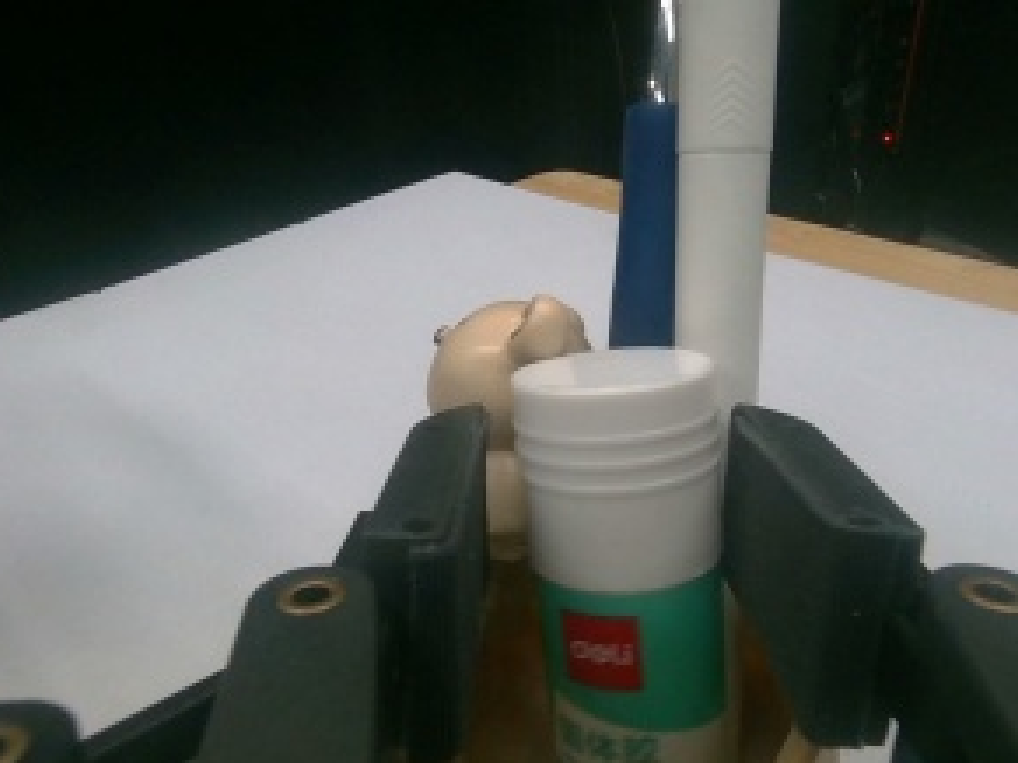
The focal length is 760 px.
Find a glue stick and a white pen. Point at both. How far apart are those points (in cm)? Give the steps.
Glue stick: pixel (617, 579), depth ~ 8.4 cm
White pen: pixel (729, 180), depth ~ 10.1 cm
Difference across the image ~ 5.2 cm
Depth difference = 10.1 - 8.4 = 1.7 cm
Distance = sqrt(difference across the image**2 + depth difference**2) = sqrt(5.2**2 + 1.7**2) = 5.5 cm
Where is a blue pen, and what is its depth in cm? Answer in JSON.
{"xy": [645, 218], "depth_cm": 11.1}
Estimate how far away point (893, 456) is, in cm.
24.2
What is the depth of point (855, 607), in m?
0.07
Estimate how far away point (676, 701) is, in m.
0.09
